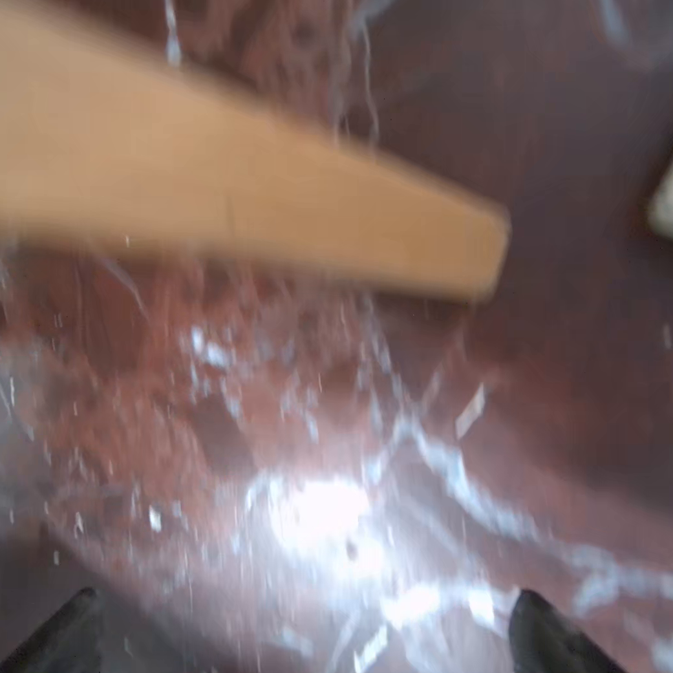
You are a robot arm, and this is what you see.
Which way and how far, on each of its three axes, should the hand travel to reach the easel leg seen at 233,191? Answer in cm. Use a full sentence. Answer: I can touch the easel leg seen at 233,191 with my fingertips by moving 1 centimetre left, 8 centimetres up and 0 centimetres forward.
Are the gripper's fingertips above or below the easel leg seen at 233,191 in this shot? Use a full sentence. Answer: In the shot, the gripper's fingertips are below the easel leg seen at 233,191.
